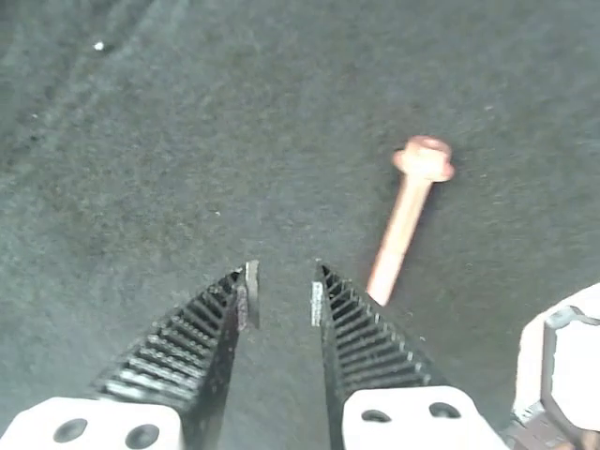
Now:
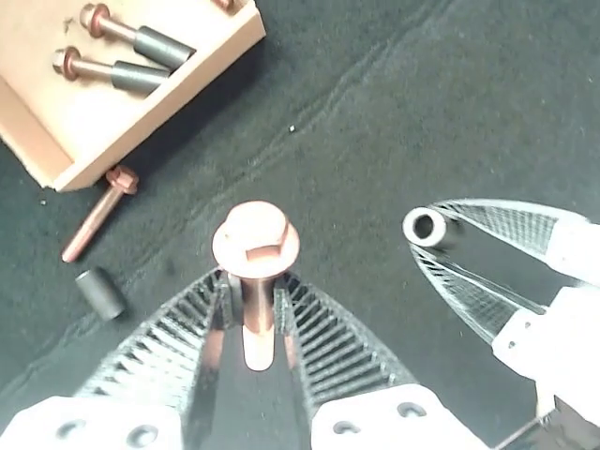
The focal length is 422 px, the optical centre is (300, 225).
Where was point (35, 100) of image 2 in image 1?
out of view
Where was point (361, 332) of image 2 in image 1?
on the gripper
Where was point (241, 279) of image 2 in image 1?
moved
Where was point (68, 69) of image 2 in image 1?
out of view
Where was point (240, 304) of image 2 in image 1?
moved
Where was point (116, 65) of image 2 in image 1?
out of view
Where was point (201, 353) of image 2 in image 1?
on the gripper
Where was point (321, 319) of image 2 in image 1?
on the gripper
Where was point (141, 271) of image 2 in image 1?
out of view
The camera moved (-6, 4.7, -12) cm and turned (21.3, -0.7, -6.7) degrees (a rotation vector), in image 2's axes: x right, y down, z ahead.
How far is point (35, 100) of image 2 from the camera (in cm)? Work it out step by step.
Same point in image 1: out of view, so can't triangulate
Depth by eye ≈ 28.3 cm
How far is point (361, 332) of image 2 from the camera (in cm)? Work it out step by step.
Same point in image 1: it moves with the camera, so can't triangulate
Depth by eye ≈ 10.1 cm
